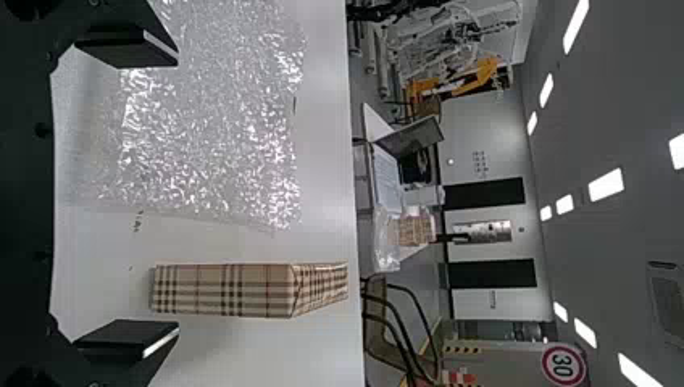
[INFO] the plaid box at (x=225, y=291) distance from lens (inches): 8.4
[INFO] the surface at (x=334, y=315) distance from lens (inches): 20.7
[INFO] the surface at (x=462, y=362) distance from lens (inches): 293.0
